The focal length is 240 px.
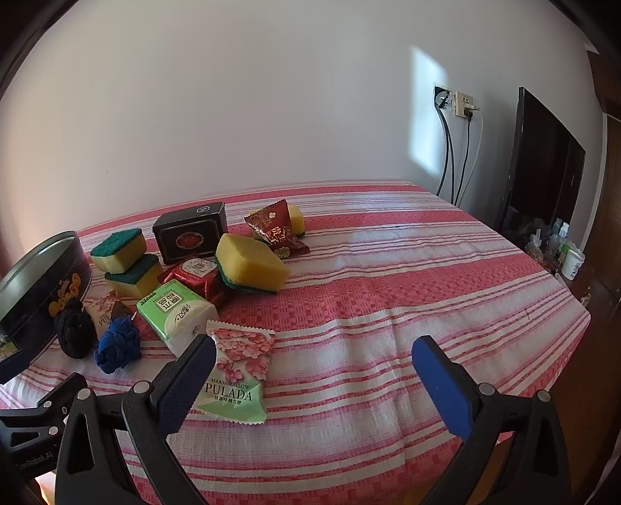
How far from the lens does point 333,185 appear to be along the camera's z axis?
39.5 centimetres

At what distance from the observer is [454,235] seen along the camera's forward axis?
240mm

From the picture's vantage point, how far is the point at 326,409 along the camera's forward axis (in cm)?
9.7

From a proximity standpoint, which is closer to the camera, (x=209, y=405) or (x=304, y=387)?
(x=209, y=405)

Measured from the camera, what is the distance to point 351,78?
340 mm

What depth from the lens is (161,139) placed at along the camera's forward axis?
13.64 inches

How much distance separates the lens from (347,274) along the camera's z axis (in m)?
0.181

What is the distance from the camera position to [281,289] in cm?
16.9

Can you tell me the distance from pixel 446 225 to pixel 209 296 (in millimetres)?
273

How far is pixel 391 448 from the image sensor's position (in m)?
0.078

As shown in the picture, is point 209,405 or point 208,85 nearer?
point 209,405

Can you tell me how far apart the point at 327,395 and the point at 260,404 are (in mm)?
32

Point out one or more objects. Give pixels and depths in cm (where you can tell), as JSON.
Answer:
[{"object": "red-and-white striped tablecloth", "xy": [388, 295], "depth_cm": 16.3}, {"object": "green tissue pack", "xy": [177, 314], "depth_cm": 11.8}, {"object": "dark screen", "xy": [543, 166]}, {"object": "Pulada marshmallow packet", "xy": [238, 369], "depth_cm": 10.1}, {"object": "yellow sponge", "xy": [250, 262], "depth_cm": 14.1}, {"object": "black box", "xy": [190, 235], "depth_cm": 19.0}]

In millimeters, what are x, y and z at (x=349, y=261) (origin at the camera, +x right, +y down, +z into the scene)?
(30, -8, 198)

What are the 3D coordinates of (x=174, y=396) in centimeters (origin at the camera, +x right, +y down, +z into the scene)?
(-4.8, 4.3, 6.3)

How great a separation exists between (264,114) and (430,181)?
398 millimetres

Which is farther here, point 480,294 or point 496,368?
point 480,294

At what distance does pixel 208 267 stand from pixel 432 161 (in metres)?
0.529
